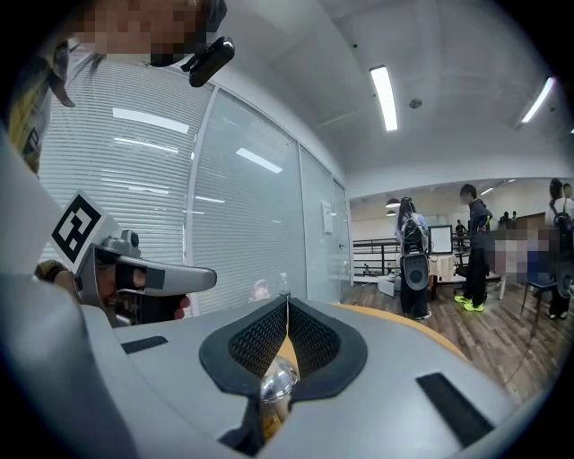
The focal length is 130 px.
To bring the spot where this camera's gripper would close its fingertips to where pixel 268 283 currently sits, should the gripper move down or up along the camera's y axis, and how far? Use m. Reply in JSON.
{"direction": "down", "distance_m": 0.361}

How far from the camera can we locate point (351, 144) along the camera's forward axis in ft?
9.57

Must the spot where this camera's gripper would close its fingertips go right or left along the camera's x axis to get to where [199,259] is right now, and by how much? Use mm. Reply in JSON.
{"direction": "left", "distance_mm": 464}

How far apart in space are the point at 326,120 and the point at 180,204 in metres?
3.05

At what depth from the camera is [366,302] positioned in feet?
6.67

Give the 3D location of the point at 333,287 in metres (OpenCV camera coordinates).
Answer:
(0.734, 0.909, 2.014)

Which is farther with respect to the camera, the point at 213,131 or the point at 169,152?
the point at 213,131

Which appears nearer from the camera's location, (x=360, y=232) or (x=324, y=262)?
(x=324, y=262)

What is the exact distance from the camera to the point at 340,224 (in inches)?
97.92

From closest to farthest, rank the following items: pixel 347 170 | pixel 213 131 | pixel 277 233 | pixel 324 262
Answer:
pixel 213 131 < pixel 277 233 < pixel 324 262 < pixel 347 170

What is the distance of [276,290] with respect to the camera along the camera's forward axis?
1065mm

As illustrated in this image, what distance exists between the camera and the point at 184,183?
24.36 inches

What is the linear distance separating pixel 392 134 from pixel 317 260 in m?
3.44

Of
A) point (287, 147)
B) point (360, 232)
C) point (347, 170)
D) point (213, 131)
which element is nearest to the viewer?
point (213, 131)

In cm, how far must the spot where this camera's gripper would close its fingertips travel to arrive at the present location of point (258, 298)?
62.5

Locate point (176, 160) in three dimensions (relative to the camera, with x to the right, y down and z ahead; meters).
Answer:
(-0.617, -0.387, 0.582)

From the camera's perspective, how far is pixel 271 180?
1.13 meters

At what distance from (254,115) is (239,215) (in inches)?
38.57

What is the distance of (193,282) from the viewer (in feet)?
0.39

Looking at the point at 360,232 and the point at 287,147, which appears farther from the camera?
the point at 360,232

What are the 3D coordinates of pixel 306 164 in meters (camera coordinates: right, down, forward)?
(0.245, -0.846, 1.632)

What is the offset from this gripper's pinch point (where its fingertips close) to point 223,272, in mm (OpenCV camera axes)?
(-372, 202, 644)

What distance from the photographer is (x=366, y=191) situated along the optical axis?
114.57 inches

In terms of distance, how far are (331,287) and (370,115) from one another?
3410 mm

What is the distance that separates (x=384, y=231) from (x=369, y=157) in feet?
11.97

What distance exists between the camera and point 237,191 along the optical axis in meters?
0.87

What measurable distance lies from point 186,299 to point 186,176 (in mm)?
755
